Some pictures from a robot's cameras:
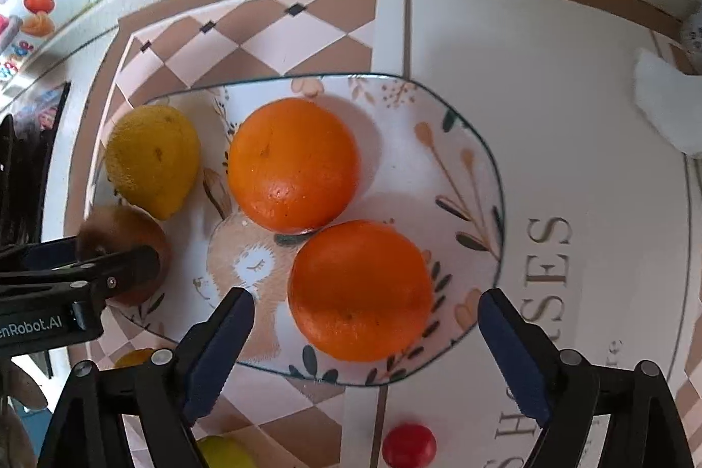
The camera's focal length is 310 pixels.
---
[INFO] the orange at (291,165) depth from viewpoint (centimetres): 12.4
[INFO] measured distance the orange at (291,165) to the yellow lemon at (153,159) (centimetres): 8.0
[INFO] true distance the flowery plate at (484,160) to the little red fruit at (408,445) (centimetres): 15.5
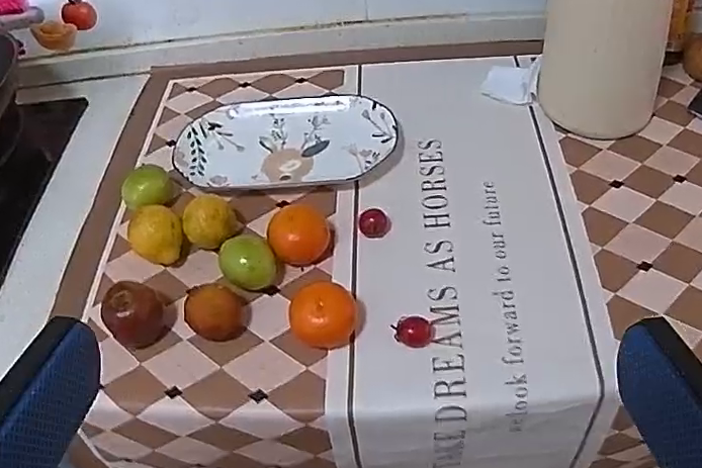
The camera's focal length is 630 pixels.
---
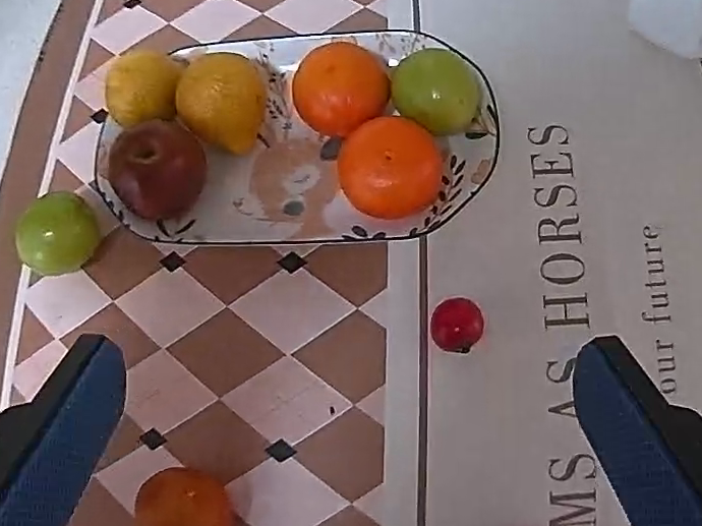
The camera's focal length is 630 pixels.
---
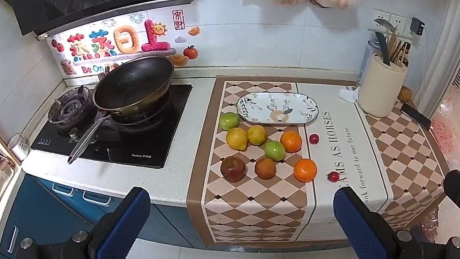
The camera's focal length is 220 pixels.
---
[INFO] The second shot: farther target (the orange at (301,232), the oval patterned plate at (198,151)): oval patterned plate
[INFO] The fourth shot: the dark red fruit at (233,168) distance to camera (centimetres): 55.2
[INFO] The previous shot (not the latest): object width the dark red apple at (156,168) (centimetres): 6.7
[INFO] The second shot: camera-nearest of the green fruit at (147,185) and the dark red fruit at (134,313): dark red fruit
